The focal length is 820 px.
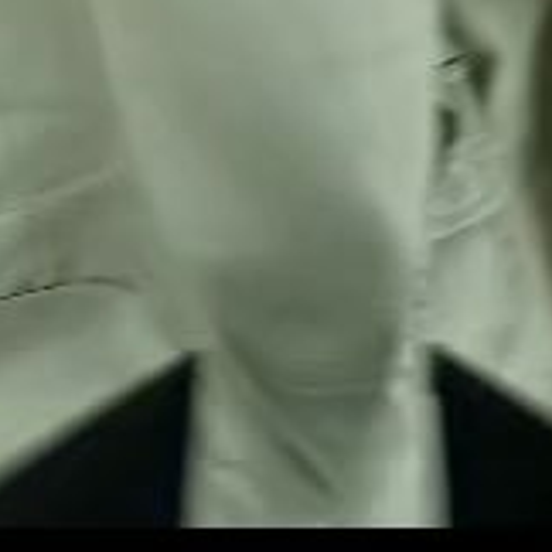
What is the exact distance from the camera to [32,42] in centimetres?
21.3

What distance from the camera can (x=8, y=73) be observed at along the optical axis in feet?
0.699

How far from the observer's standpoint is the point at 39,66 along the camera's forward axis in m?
0.215

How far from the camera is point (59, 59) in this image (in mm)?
216
